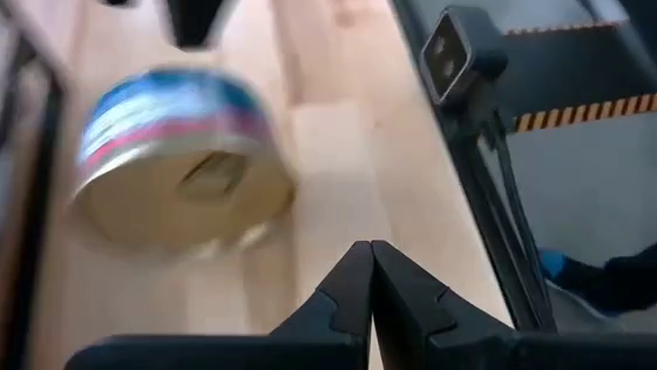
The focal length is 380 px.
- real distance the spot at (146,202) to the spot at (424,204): 14.6 cm
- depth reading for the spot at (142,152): 12.7 cm
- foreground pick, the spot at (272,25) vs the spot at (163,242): the spot at (163,242)
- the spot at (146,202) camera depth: 14.6 cm
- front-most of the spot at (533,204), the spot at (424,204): the spot at (424,204)
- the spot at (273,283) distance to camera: 19.0 cm
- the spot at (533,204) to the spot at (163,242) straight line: 129.2 cm
